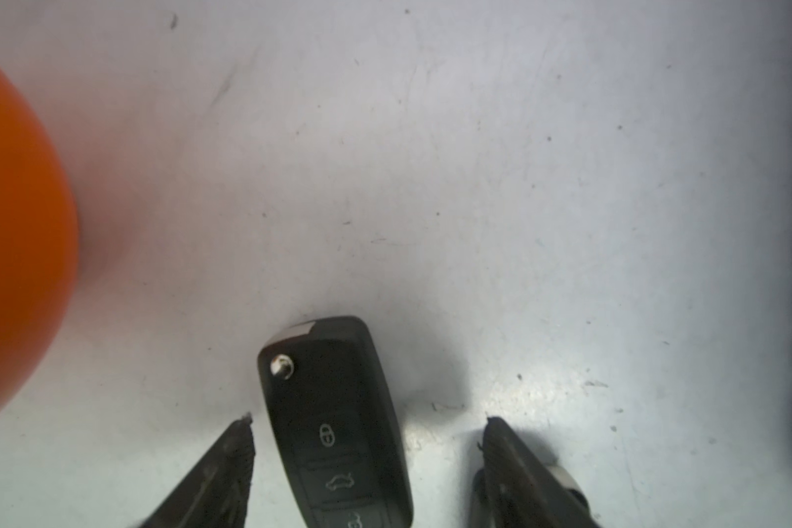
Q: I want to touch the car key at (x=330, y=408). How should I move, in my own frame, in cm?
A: left 0.8 cm, up 1.0 cm, back 0.1 cm
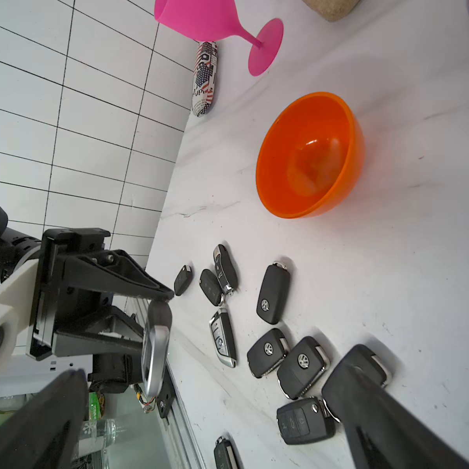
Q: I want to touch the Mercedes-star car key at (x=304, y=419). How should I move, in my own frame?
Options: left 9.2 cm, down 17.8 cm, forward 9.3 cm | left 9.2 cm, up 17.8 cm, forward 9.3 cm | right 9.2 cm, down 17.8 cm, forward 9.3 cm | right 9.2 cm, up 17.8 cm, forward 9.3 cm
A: right 9.2 cm, down 17.8 cm, forward 9.3 cm
